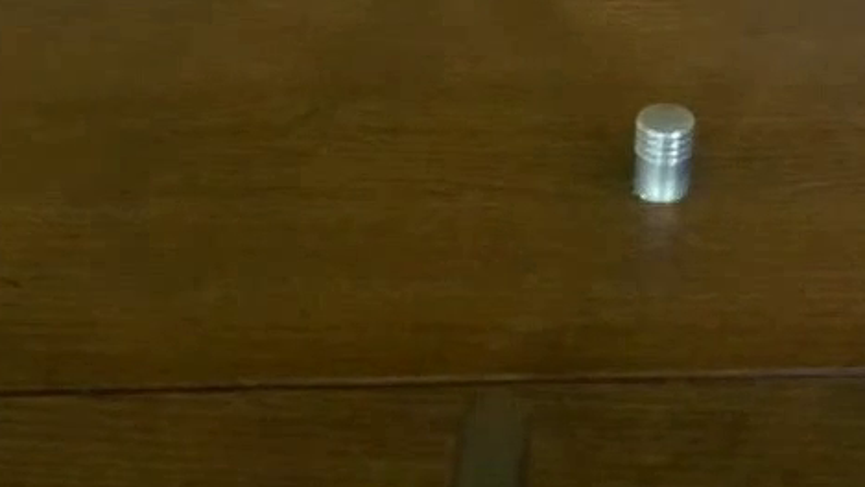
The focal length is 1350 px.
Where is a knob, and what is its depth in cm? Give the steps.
Position in the image: (664, 152)
Endpoints: (664, 104), (664, 203)
Apparent size = 203 - 104 = 99 px
Actual size ≈ 2.0 cm
Distance from the camera = focal length × actual size / apparent size = 1350 × 2.0 / 99 = 27.3 cm
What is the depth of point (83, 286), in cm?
25.7
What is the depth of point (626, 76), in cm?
32.0
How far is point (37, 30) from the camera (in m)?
0.334
